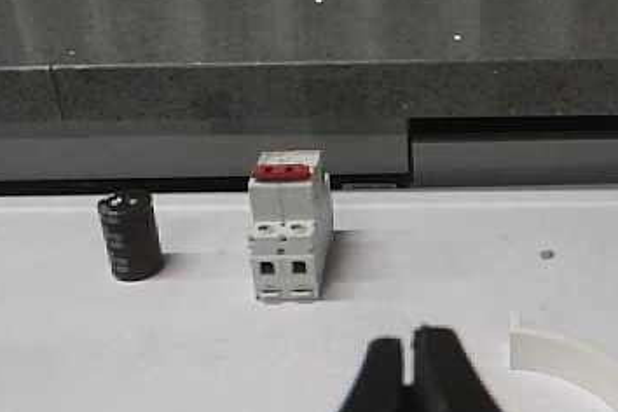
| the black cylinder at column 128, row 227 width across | 2.7 centimeters |
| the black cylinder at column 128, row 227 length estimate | 5.3 centimeters |
